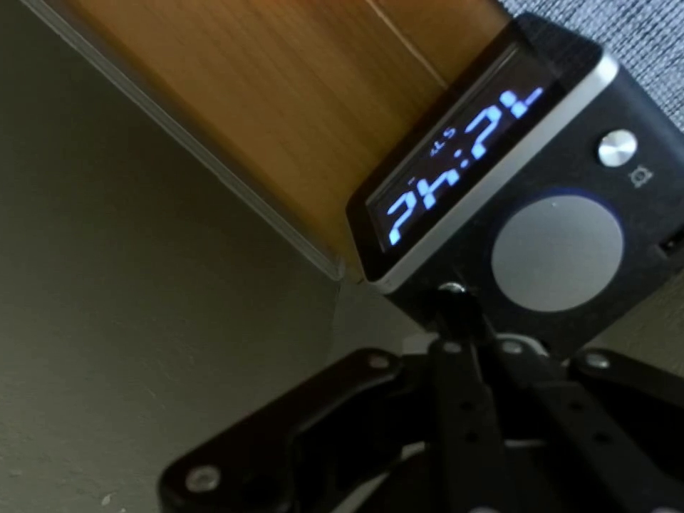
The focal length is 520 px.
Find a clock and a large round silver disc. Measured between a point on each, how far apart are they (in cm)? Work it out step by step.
Clock: at (584, 192), depth ≈ 15.4 cm
Large round silver disc: at (558, 254), depth ≈ 16.0 cm
Gap across the image ≈ 1.9 cm
Depth gap = 16.0 − 15.4 = 0.6 cm
Straight-line distance = √(gap across the image² + depth gap²) = √(1.9² + 0.6²) = 2.0 cm
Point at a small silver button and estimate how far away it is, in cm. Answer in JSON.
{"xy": [617, 148], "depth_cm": 14.7}
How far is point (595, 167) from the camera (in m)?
0.151
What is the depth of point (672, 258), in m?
0.162
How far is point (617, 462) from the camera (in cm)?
8.1
